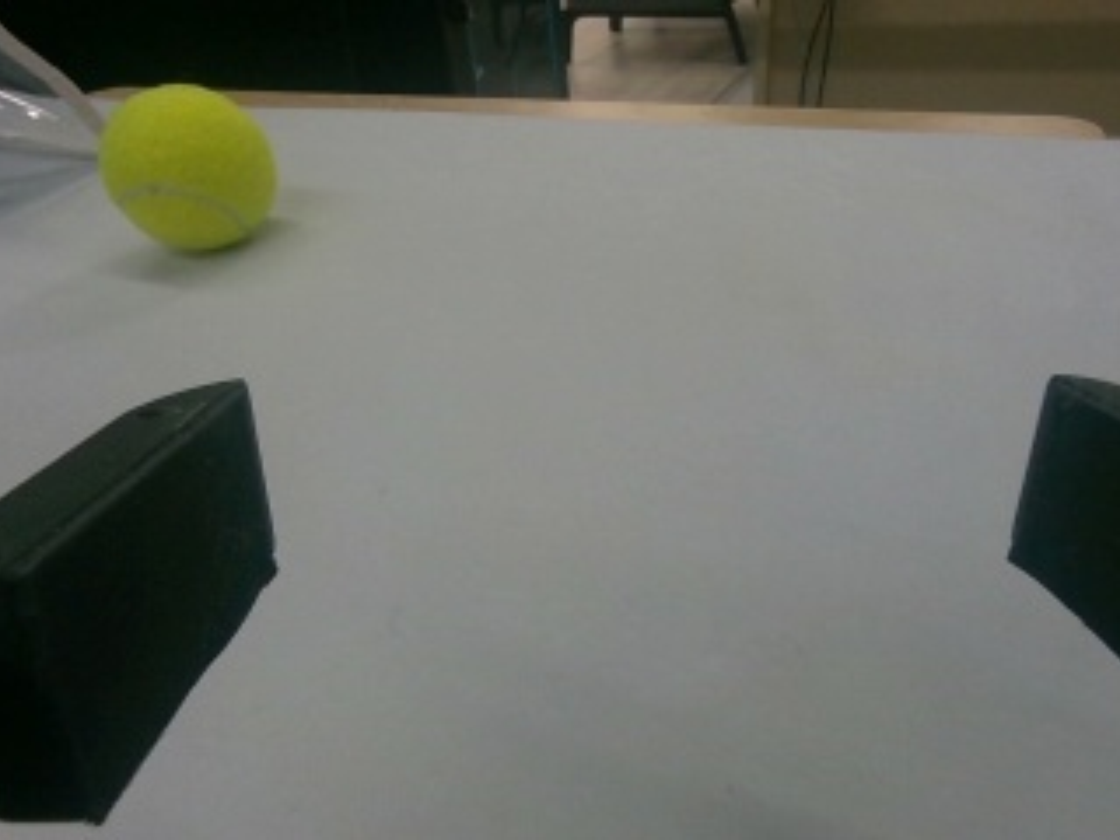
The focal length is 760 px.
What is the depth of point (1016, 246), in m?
0.270
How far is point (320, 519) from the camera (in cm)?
19.4
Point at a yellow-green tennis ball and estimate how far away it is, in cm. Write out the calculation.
Location: (187, 169)
Edge pixels: (133, 221), (242, 112)
Size in pixels = sqrt((242 - 133)**2 + (221 - 112)**2) = 154 px
Actual size ~ 6.3 cm
Distance from the camera = focal length * actual size / size in pixels = 760 * 6.3 / 154 = 31.1 cm
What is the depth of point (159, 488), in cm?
7.0
